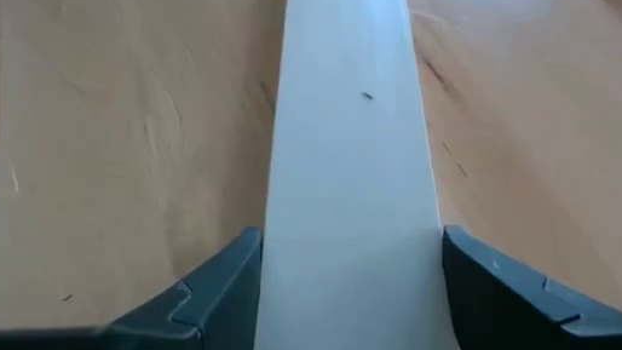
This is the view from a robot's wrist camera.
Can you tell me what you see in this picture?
A long, flat, pale strip with a small dark mark sits between two dark gripper fingers, above a tan, scuffed surface.

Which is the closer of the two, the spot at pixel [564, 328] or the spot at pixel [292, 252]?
The spot at pixel [564, 328]

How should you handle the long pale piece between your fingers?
Grip it gently by its long edges and keep it level so it doesn't bend or slip.

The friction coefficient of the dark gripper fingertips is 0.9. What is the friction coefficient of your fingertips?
The friction coefficient of my fingertips is 0.9.

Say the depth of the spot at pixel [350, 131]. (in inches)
About 4.8 inches

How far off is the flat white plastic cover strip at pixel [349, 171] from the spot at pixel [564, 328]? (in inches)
About 2.7 inches

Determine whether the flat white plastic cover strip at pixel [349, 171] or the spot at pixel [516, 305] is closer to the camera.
The spot at pixel [516, 305]

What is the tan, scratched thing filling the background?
A wood-look surface

